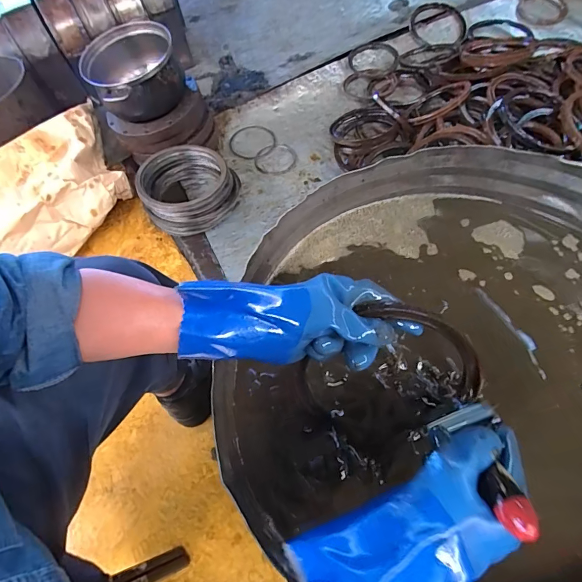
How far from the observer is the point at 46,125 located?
0.951 metres

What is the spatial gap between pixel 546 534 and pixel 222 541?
0.505m

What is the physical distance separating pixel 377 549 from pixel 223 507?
511 mm

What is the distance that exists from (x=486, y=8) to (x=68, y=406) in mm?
1667

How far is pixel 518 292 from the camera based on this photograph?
0.513 meters

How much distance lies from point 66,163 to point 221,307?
791 mm

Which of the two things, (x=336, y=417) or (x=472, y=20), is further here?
(x=472, y=20)

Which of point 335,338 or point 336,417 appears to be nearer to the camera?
point 335,338

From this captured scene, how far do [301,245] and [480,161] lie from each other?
0.271 m

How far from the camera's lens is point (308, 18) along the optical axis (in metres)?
1.366

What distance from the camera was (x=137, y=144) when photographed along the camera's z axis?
0.949 m

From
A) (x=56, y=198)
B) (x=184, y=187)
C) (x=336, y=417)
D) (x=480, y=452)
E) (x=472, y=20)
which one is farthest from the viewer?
(x=472, y=20)

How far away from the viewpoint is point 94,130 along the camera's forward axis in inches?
39.88

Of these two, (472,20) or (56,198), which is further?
(472,20)

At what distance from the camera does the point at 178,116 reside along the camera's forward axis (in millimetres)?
912

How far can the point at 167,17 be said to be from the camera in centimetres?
117.5

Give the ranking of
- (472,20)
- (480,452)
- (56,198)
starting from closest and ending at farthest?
(480,452) → (56,198) → (472,20)

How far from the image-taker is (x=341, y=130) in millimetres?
1038

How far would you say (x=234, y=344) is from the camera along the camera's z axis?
352 mm

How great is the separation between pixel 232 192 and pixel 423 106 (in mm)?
600

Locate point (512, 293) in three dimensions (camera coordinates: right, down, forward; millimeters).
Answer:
(293, 4, 513)

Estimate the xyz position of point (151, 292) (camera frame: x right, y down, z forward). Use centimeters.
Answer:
(-12.7, 0.1, 35.2)

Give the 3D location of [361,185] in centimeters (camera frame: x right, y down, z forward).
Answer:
(9.9, -14.9, 54.6)
